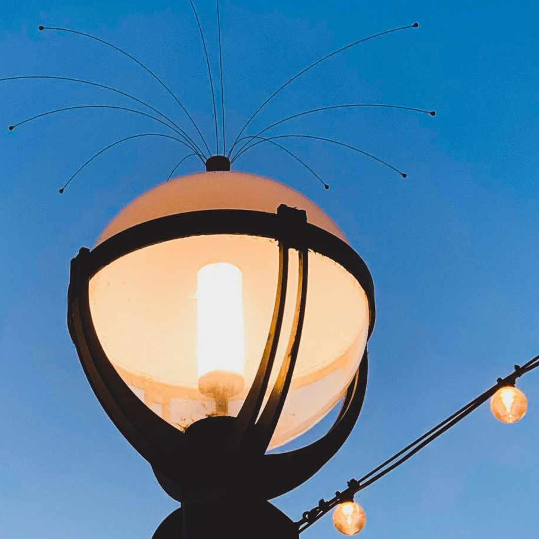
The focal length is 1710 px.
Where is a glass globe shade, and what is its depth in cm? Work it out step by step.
Pixel: (225, 309)
Edges: (99, 241), (359, 363)
Apparent size = sqrt((359 - 99)^2 + (363 - 241)^2) = 287 px
Actual size: about 41.9 cm
Distance = focal length * actual size / apparent size = 1710 * 41.9 / 287 = 249.6 cm
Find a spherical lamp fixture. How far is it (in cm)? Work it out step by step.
Pixel: (225, 330)
Edges: (183, 177), (269, 497)
Apparent size = sqrt((269 - 183)^2 + (497 - 177)^2) = 331 px
Actual size: about 47.8 cm
Distance = focal length * actual size / apparent size = 1710 * 47.8 / 331 = 246.9 cm
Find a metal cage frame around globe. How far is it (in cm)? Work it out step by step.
Pixel: (263, 403)
Edges: (220, 210), (227, 490)
Apparent size = sqrt((227 - 220)^2 + (490 - 210)^2) = 280 px
Actual size: about 39.4 cm
Distance = focal length * actual size / apparent size = 1710 * 39.4 / 280 = 240.6 cm
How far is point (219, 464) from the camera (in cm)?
237.7
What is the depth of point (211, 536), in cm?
239.5
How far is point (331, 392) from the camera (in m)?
2.570
